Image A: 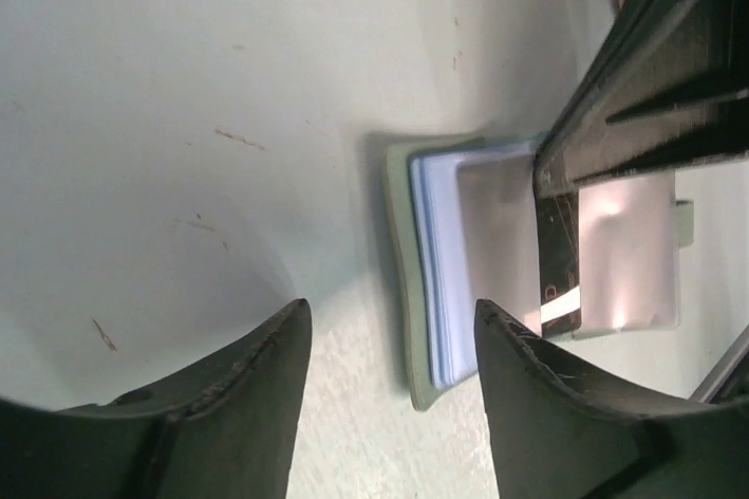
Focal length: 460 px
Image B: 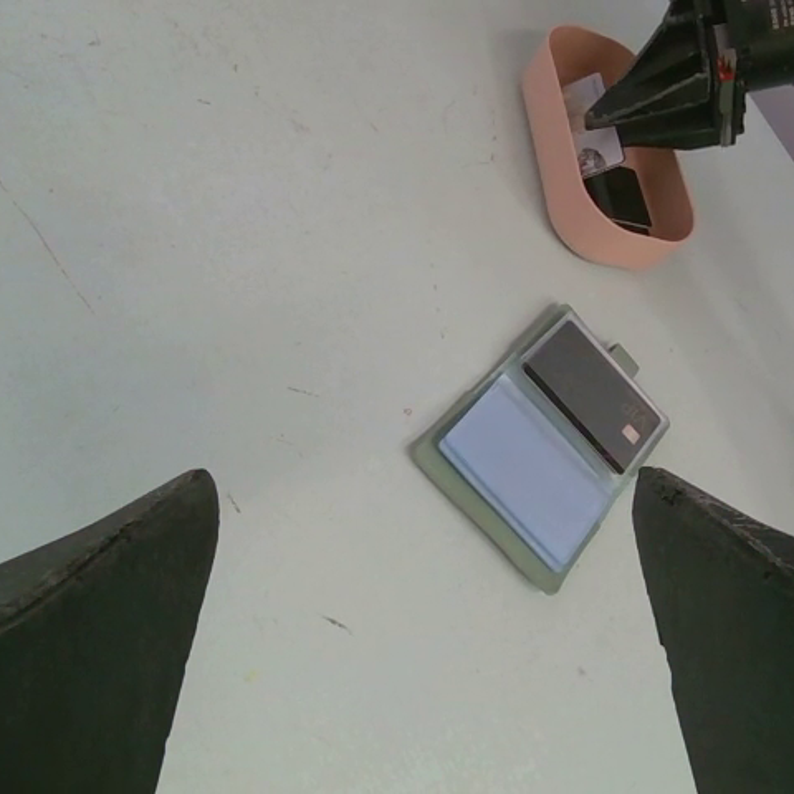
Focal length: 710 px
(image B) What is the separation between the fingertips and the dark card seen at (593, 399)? 291mm
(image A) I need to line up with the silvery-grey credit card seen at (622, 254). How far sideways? 106mm right
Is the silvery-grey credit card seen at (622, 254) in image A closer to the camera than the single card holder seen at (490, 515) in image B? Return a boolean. True
